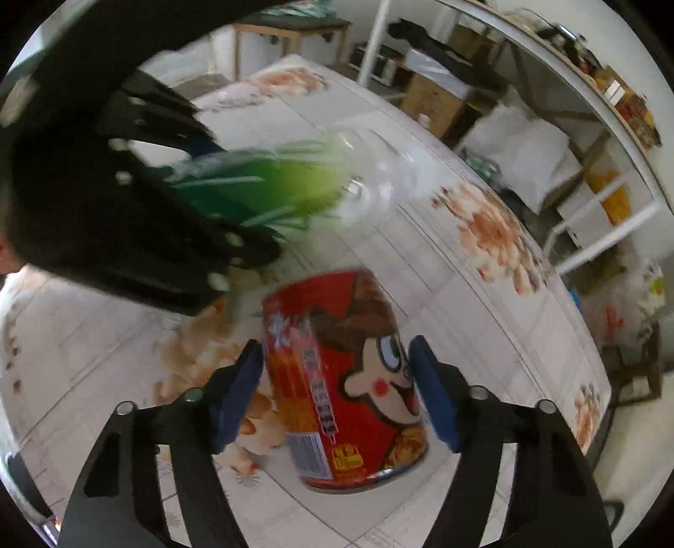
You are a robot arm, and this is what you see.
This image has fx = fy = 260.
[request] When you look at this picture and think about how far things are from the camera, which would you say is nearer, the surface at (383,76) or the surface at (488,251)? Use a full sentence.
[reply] In this photo, of the surface at (383,76) and the surface at (488,251), the one closer to the camera is the surface at (488,251).
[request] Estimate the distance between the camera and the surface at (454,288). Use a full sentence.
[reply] The range from the camera to the surface at (454,288) is 19.1 cm.
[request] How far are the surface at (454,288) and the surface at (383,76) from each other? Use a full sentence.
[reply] The distance separating the surface at (454,288) and the surface at (383,76) is roughly 155.0 cm.
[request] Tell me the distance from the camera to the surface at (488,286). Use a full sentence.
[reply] From where the picture was taken, the surface at (488,286) is about 19.9 cm away.
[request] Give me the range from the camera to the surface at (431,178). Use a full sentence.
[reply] Looking through the camera, the surface at (431,178) is about 23.6 cm away.
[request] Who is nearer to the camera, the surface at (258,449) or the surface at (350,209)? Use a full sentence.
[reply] Of the surface at (258,449) and the surface at (350,209), nearest the camera position is the surface at (258,449).
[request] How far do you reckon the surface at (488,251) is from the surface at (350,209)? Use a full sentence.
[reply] distance from the surface at (488,251) to the surface at (350,209) is roughly 13.7 cm
